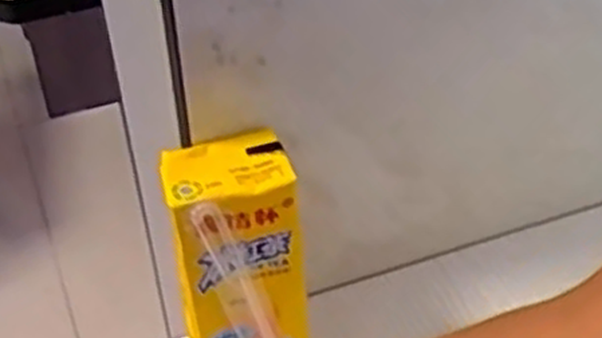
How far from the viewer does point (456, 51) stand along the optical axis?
40.8cm

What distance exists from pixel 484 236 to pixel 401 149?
9.9 cm

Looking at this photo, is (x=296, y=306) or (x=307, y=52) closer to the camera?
(x=307, y=52)

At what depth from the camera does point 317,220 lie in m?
0.450

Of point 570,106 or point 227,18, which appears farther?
point 570,106

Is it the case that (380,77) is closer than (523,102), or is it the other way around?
(380,77)

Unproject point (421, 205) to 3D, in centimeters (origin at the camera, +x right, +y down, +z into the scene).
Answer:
(6.5, 2.0, 47.0)

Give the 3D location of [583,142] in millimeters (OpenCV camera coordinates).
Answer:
(155, -14, 482)

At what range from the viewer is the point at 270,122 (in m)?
0.397

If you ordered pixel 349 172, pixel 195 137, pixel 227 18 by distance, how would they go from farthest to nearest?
pixel 349 172 > pixel 195 137 > pixel 227 18

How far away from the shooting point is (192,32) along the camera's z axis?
34.2 centimetres

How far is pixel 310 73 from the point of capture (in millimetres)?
384

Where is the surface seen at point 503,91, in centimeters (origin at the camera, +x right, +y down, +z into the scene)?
(10.1, -3.9, 44.0)

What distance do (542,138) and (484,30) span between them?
92 millimetres

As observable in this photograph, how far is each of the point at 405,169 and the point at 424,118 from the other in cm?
3.1

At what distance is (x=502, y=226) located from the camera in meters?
0.505

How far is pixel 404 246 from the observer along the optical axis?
488 mm

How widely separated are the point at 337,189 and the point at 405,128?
0.151 ft

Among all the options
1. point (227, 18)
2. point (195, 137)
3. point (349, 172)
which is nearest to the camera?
point (227, 18)

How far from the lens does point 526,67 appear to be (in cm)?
43.4

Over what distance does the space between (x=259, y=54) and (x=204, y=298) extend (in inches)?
4.45

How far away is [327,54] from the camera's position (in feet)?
1.249

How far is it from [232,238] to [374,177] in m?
0.102
